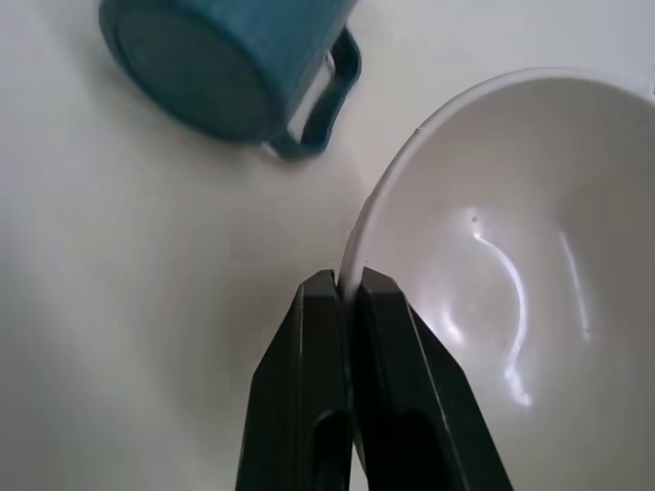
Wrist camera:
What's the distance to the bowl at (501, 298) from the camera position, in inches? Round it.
About 6in.
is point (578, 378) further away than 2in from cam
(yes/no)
Yes.
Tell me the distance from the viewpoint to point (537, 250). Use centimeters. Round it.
About 14cm.
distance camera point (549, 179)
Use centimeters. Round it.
About 13cm.
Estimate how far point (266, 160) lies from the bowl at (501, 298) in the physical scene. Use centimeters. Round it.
About 12cm.
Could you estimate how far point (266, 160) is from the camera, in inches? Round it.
About 8in.
